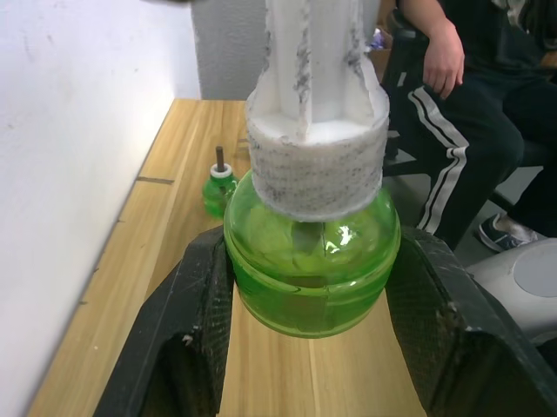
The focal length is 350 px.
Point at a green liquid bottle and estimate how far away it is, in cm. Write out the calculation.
Position in the image: (310, 278)
Edge pixels: (227, 248), (390, 269)
Span in the image = √((390 - 227)² + (269 - 248)²) = 164 px
Actual span ≈ 3.6 cm
Distance = focal length × actual span / span in the image = 350 × 3.6 / 164 = 7.7 cm
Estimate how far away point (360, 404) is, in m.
0.235
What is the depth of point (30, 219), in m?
0.230
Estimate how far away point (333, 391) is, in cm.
24.2
